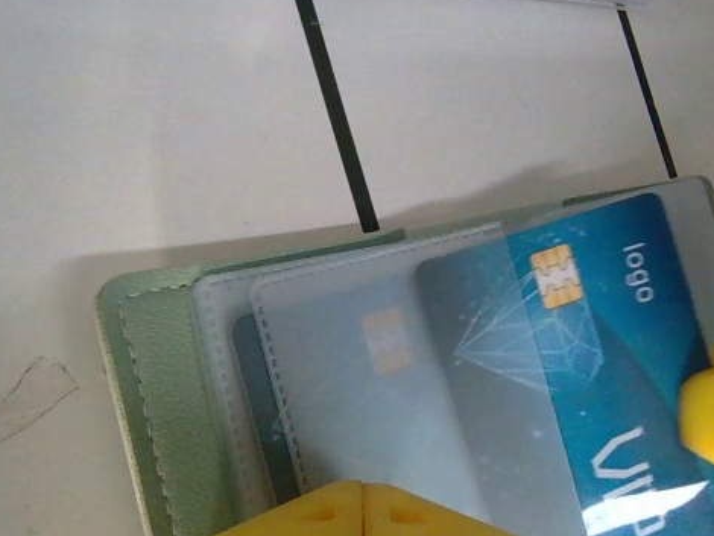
the spot at pixel column 149, row 497 range from camera (cm): 8.5
closer: the spot at pixel column 401, row 523 or the spot at pixel column 670, row 141: spot at pixel column 401, row 523
farther from viewpoint the spot at pixel column 338, row 515 vs the spot at pixel column 290, row 94: spot at pixel column 290, row 94
depth reading for the spot at pixel column 679, row 346 (cm): 12.0
the spot at pixel column 38, row 372 camera distance (cm): 8.7
